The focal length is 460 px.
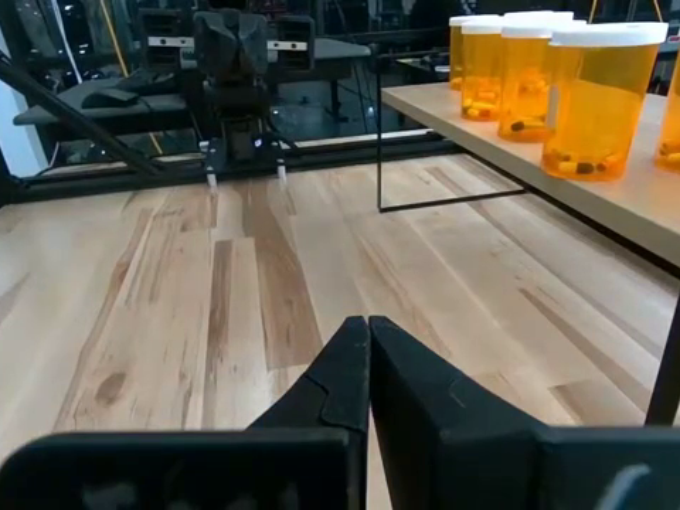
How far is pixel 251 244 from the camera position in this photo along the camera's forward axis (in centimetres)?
50.9

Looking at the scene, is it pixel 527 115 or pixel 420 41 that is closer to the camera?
pixel 527 115

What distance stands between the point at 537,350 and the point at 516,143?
148 mm

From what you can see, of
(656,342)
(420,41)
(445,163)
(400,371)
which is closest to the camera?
(400,371)

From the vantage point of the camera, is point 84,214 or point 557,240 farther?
point 84,214

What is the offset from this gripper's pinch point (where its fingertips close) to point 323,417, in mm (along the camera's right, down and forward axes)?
(-10, 3, -49)

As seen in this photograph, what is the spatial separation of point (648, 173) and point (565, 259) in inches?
9.07

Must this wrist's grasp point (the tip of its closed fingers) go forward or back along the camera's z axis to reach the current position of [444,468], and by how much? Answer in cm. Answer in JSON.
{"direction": "back", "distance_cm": 5.4}

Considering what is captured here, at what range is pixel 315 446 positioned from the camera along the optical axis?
3.4cm

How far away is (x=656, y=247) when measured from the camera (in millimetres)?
176

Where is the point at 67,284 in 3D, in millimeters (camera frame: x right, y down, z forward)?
(-273, 29, 449)

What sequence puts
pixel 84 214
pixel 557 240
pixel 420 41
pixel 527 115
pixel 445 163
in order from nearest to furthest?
1. pixel 527 115
2. pixel 557 240
3. pixel 84 214
4. pixel 445 163
5. pixel 420 41

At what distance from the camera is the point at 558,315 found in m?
0.364

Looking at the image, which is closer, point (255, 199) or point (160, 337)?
point (160, 337)

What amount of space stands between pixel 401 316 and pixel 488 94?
0.597 ft

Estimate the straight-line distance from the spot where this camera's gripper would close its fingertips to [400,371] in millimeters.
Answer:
34

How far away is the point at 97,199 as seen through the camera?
659 mm

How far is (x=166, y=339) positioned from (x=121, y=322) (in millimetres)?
57

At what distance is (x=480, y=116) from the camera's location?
338mm

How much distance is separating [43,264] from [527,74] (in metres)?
0.499

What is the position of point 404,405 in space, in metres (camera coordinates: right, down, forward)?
(0.010, 0.023, 0.071)

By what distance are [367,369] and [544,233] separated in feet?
1.536

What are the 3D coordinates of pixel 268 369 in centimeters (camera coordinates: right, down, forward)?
(-5.1, 8.1, 32.5)

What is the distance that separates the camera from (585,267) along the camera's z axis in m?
0.425

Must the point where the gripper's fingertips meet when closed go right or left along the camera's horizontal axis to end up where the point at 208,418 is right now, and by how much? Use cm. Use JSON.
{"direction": "left", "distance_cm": 9.0}

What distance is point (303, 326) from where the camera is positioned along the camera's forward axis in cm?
36.9

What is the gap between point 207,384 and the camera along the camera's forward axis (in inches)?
12.31
